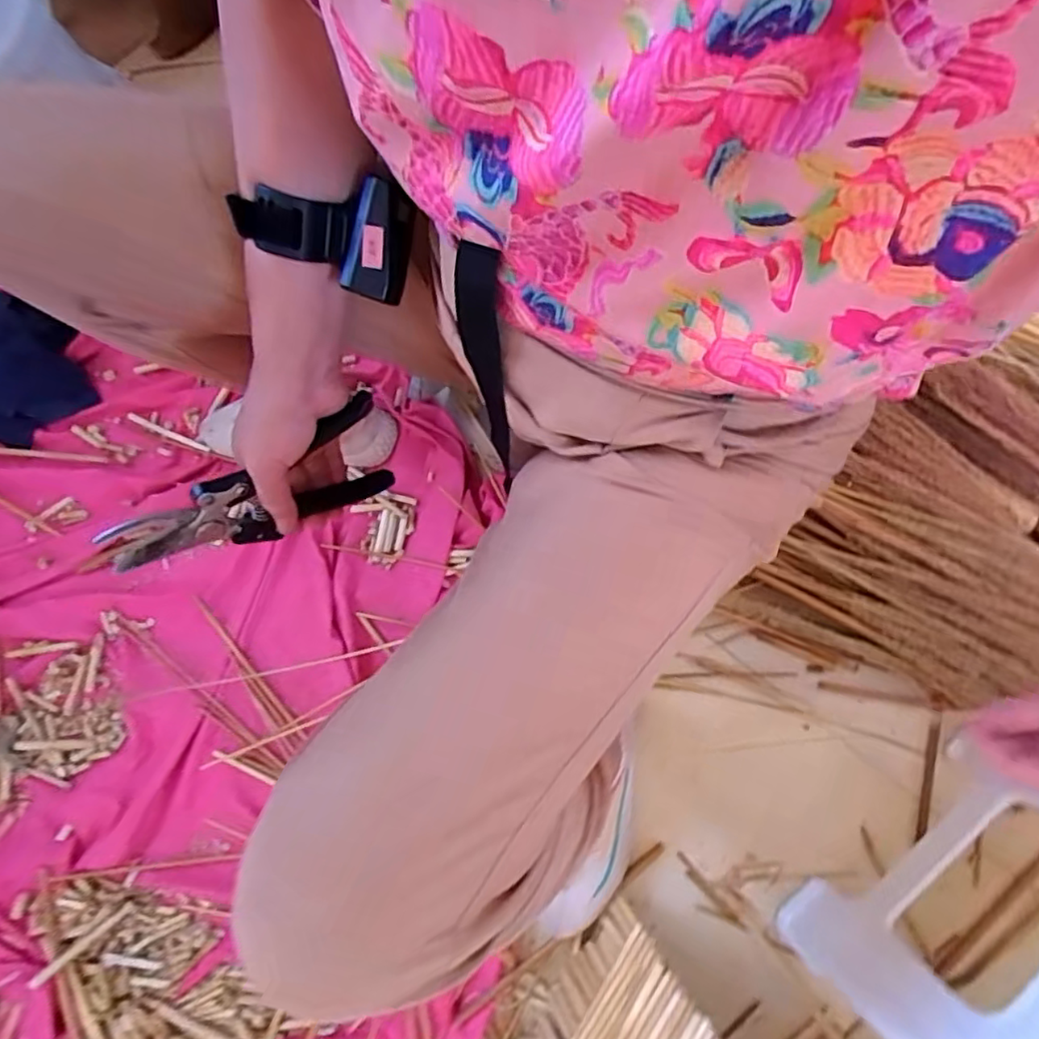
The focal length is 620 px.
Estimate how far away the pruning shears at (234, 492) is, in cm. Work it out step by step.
Edges: (101, 561), (373, 409)
Actual span across the line of sight ≈ 22.5 cm
Span in the image = sqrt((373 - 101)^2 + (561 - 409)^2) = 312 px
Distance from the camera = focal length * actual span / span in the image = 620 * 22.5 / 312 = 44.7 cm
